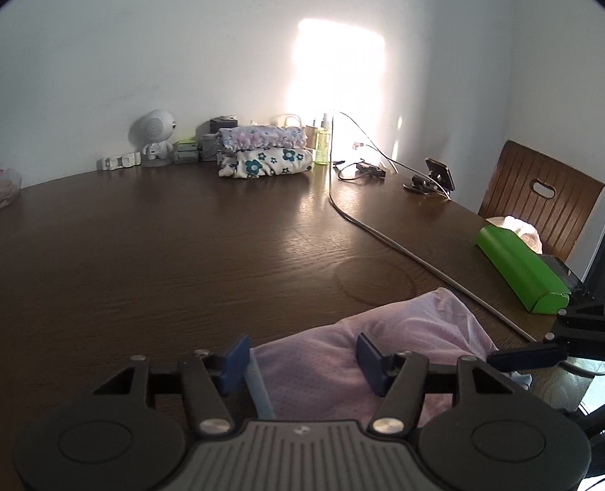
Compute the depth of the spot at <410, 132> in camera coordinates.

89.8 centimeters

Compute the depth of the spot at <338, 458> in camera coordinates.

4.5 centimeters

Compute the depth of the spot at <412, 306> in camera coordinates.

19.3 centimeters

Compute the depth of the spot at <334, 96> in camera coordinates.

76.1 centimeters

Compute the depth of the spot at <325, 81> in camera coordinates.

73.0 centimeters

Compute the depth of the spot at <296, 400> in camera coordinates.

13.1 centimeters

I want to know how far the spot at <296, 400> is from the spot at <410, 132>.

96.7 centimeters

